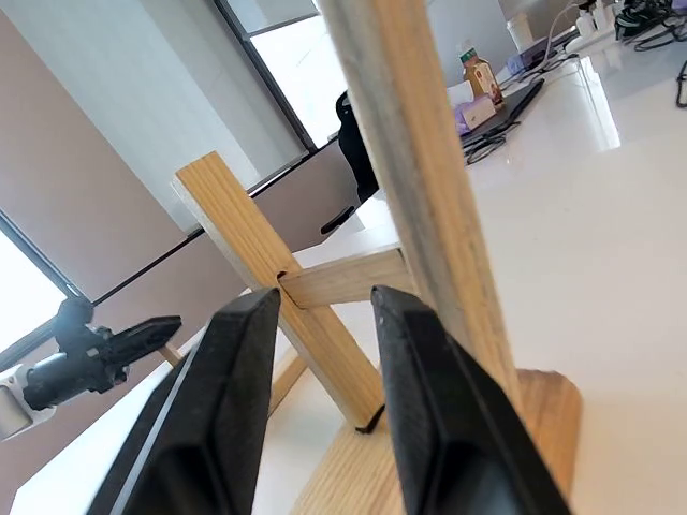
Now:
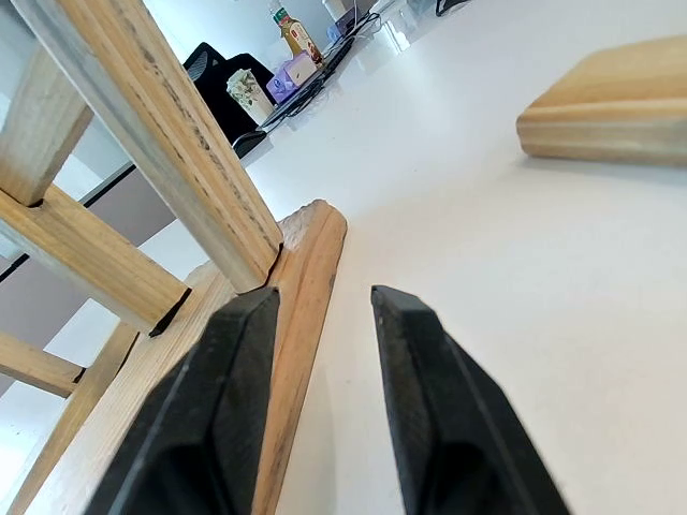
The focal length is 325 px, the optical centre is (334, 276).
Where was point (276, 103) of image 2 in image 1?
hidden
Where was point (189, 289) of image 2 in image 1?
hidden
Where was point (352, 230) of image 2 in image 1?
[580, 405]
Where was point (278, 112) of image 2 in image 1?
hidden
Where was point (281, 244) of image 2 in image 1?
hidden
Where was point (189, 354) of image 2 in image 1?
on the gripper
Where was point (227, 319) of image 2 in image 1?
on the gripper
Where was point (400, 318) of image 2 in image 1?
on the gripper
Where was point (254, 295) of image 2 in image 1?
on the gripper
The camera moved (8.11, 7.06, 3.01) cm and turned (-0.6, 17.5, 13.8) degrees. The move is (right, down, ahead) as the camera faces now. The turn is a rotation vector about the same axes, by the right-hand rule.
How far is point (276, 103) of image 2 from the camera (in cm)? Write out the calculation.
Same point in image 1: hidden, so can't triangulate
Estimated depth ≈ 96.8 cm
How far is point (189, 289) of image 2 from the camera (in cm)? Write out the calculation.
Same point in image 1: hidden, so can't triangulate
Estimated depth ≈ 22.5 cm
